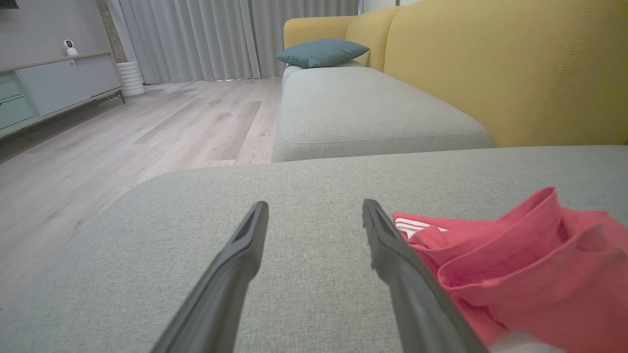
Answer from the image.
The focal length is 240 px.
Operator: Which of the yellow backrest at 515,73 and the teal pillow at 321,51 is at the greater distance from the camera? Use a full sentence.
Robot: Of the yellow backrest at 515,73 and the teal pillow at 321,51, the camera is farther from the teal pillow.
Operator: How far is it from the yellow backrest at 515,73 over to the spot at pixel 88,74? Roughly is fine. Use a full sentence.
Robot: The distance separating the yellow backrest at 515,73 and the spot at pixel 88,74 is roughly 2914 mm.
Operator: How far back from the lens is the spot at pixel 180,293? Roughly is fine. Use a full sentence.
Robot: From where the picture was taken, the spot at pixel 180,293 is about 201 mm away.
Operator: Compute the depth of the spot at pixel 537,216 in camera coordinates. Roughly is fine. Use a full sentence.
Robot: The camera is separated from the spot at pixel 537,216 by 133 mm.
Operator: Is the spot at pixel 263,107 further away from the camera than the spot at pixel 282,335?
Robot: yes
